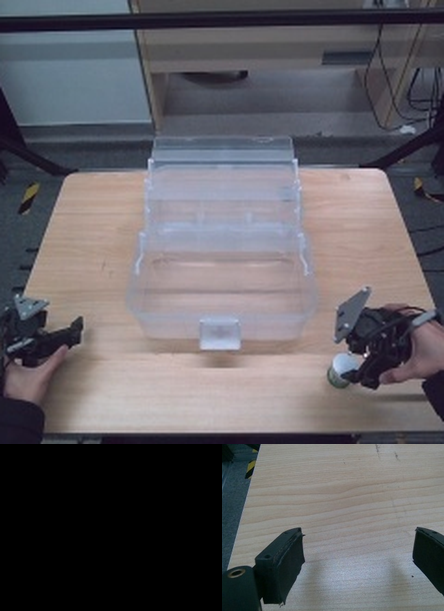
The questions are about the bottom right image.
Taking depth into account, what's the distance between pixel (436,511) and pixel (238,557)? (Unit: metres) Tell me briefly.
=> The 3D distance between pixel (436,511) and pixel (238,557) comes to 0.170 m.
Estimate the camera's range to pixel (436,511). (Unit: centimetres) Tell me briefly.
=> From the lens, pixel (436,511) is about 12.8 cm away.
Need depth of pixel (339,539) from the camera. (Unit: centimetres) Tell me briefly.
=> The range from the camera to pixel (339,539) is 12.2 cm.
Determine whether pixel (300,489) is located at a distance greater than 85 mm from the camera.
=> Yes
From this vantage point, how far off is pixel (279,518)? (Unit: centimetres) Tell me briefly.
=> The distance between the lens and pixel (279,518) is 13.5 cm.
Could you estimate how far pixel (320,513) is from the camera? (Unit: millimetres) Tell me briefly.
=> The camera sees pixel (320,513) at a depth of 135 mm.
